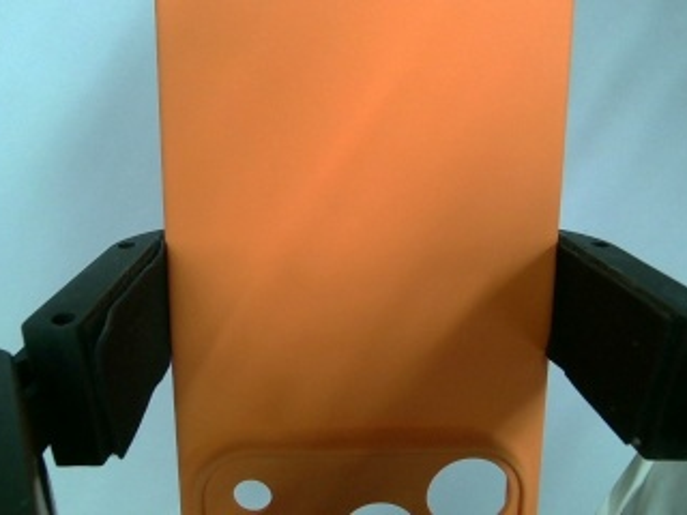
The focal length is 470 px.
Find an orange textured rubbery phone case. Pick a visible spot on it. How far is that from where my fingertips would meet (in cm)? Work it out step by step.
Where the fingertips would meet: at (370, 284), depth: about 11.2 cm
Orange textured rubbery phone case: at (363, 112), depth: about 7.7 cm
Forward = object depth - fingertip depth = 7.7 - 11.2 = -3.5 cm
Right of the fingertips: about -0.4 cm
Down from the fingertips: about -3.1 cm
Total distance = sqrt(forward^2 + right^2 + down^2) = sqrt((-3.5)^2 + (-0.4)^2 + (-3.1)^2) = 4.7 cm
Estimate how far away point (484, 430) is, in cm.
8.6
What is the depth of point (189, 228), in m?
0.08
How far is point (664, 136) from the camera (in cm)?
19.9
